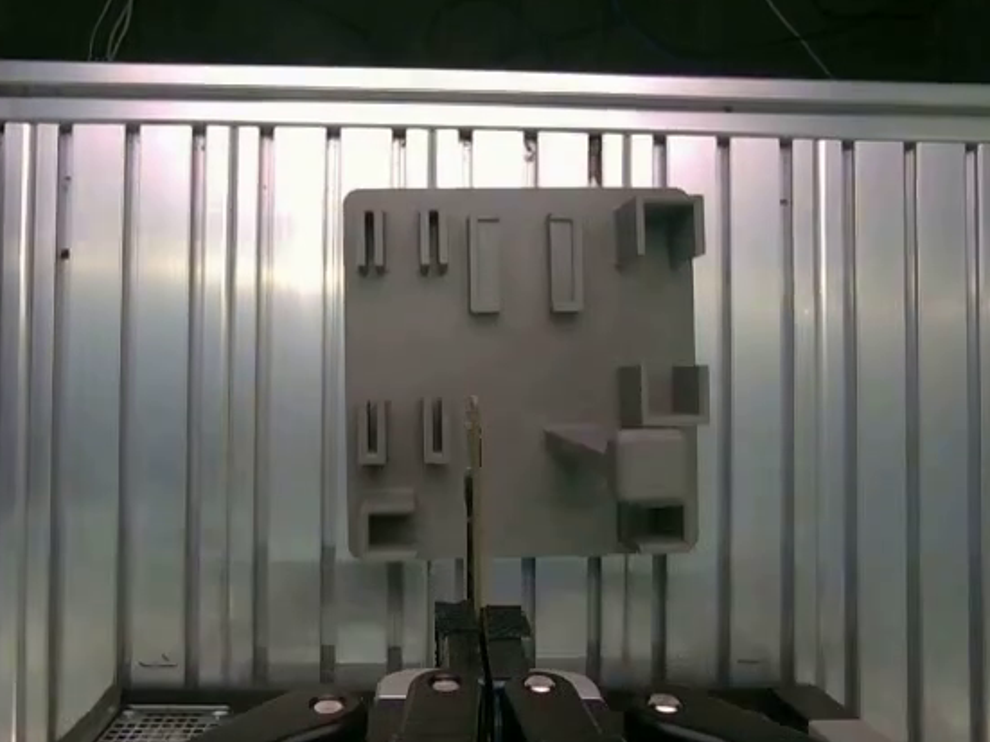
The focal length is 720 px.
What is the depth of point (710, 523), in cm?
42.9
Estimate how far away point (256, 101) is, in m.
0.427
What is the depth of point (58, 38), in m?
1.251
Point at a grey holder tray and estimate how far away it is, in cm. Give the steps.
Location: (539, 302)
Edges: (524, 191), (529, 555)
Apparent size = √((529 - 524)² + (555 - 191)²) = 364 px
Real size ≈ 21.6 cm
Distance = focal length · real size / apparent size = 720 · 21.6 / 364 = 42.7 cm
